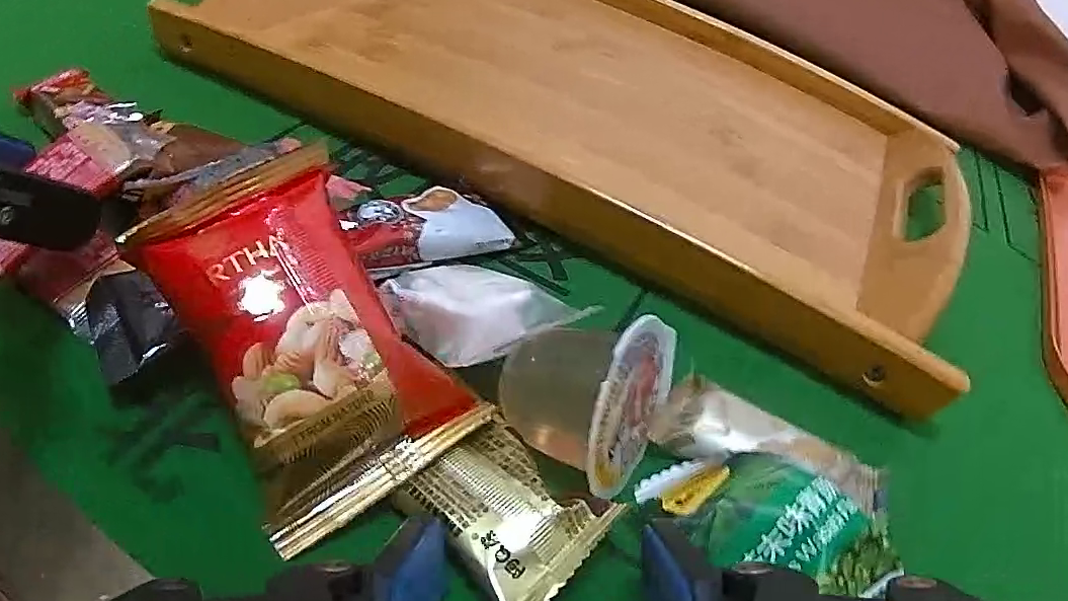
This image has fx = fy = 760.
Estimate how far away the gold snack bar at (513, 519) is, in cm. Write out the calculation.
Actual size ≈ 4.2 cm
Edges: (443, 456), (574, 574)
Size in the image = √((574 - 443)² + (574 - 456)²) = 176 px
Distance = focal length · actual size / size in the image = 760 · 4.2 / 176 = 18.1 cm
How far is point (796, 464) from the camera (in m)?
0.192
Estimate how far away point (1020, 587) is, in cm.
21.0
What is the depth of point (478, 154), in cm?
26.8
